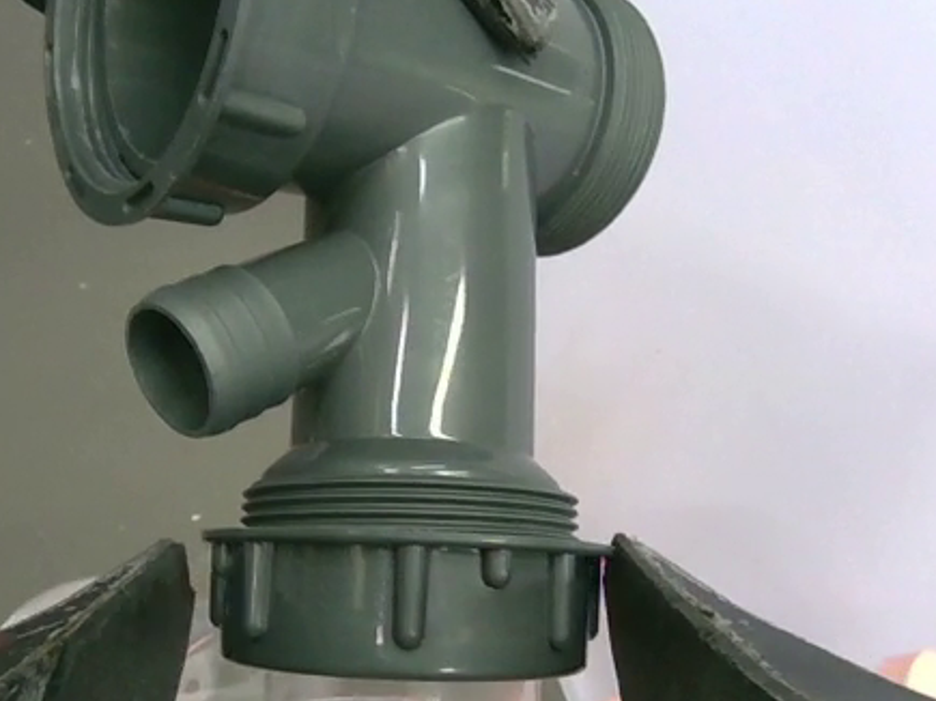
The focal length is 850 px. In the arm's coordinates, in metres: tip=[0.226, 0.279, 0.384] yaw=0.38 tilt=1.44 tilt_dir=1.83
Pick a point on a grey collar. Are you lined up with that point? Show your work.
Grey collar: at (405, 607)
Going straight down, the gripper lands at: (400, 555)
Gap right in the image ≈ -0.017 m
Gap up in the image ≈ -0.018 m
Image right, in the arm's axes = (cos(yaw), sin(yaw)) = (cos(0.38), sin(0.38)) = (0.929, 0.371)
Image up, in the arm's axes = (-sin(yaw), cos(yaw)) = (-0.371, 0.929)
Move = gap right * image right + gap up * image up = -0.017 * (0.929, 0.371) + (-0.018) * (-0.371, 0.929) = (-0.009, -0.023) m
Target = tip + move = (0.226, 0.279) + (-0.009, -0.023) = (0.217, 0.256) m
Distance to move = sqrt((-0.009)^2 + (-0.023)^2) = 0.025 m
Lined up (within 0.02 m)? 0.025 >= 0.02, so no
